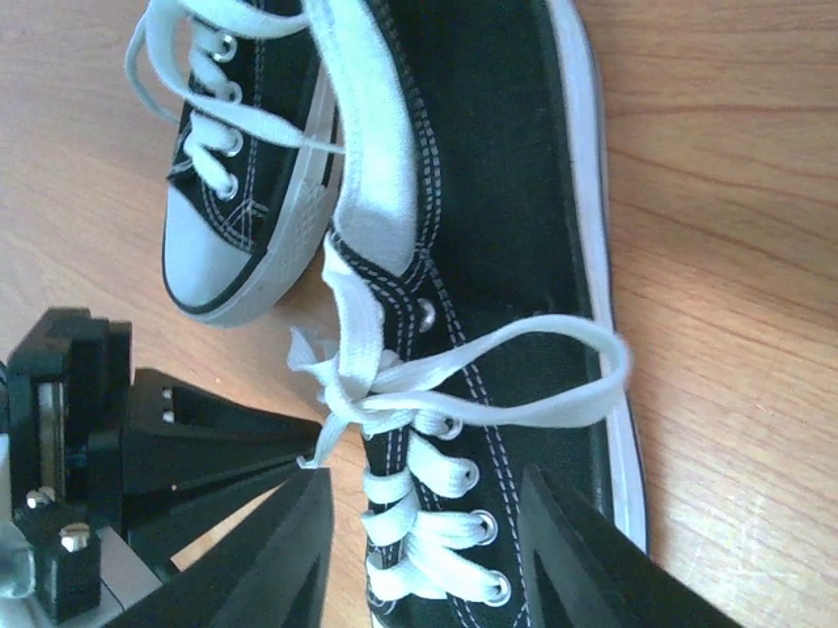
A box must be placed so both the shoe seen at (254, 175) and the metal eyelet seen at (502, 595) are to its right in the image. Which one should it sit just beside, the shoe or the metal eyelet? Answer: the shoe
Sliding a ruler held flat across the picture from its top edge downward, which of the white sole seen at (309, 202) or the metal eyelet does the ruler reach first? Answer: the white sole
Would pushing the shoe toward the metal eyelet send it rightward in this image? Answer: yes
Which is nearer to bumping into the bottom border of the picture: the metal eyelet or the shoe? Answer: the metal eyelet
Taking rightward in the camera view as positive, is the sideways position of the white sole minus that of the gripper negative or positive? Answer: negative
